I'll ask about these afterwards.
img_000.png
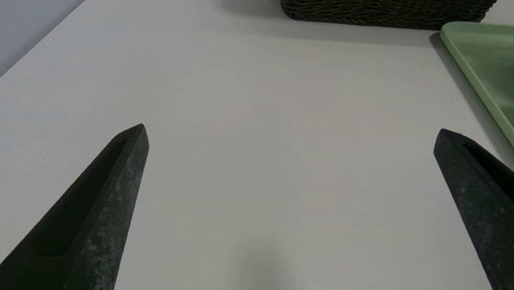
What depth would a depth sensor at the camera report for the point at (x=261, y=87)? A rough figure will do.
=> 34 cm
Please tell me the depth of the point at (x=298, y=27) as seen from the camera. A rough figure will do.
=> 44 cm
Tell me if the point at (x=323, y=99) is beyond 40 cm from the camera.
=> No
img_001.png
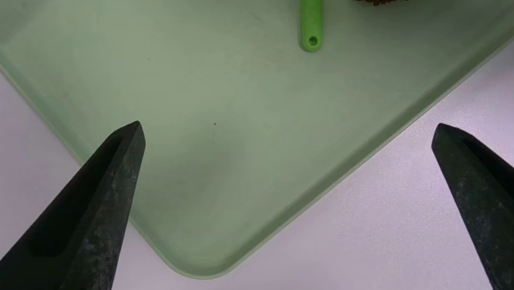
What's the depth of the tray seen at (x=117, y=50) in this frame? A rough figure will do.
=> 28 cm
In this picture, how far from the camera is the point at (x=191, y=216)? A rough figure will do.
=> 28 cm
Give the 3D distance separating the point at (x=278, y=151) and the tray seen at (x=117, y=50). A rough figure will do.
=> 13 cm
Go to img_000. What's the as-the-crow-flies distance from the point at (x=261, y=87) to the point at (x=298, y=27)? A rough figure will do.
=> 14 cm
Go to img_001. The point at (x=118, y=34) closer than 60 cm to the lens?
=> Yes
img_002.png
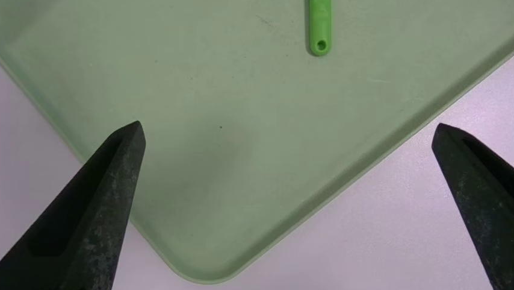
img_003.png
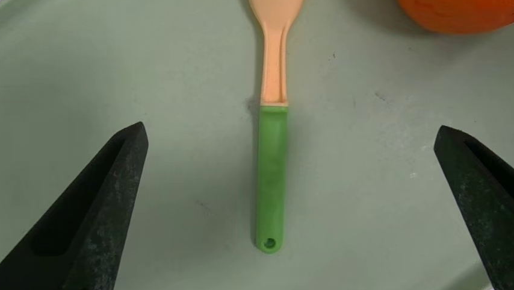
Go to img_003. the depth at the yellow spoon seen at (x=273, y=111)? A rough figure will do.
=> 19 cm
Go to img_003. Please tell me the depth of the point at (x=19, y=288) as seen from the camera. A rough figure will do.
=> 7 cm
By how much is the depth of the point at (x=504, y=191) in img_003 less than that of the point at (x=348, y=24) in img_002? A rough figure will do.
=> 18 cm
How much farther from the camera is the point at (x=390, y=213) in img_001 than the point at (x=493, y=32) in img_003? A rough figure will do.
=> 7 cm
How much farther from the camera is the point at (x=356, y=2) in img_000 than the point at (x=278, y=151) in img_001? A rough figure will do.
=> 15 cm
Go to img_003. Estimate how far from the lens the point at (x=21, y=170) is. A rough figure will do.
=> 21 cm
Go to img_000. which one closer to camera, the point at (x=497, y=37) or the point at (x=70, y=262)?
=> The point at (x=70, y=262)
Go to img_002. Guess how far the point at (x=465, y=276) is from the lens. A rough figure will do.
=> 28 cm
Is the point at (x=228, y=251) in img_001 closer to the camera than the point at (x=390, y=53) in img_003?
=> No
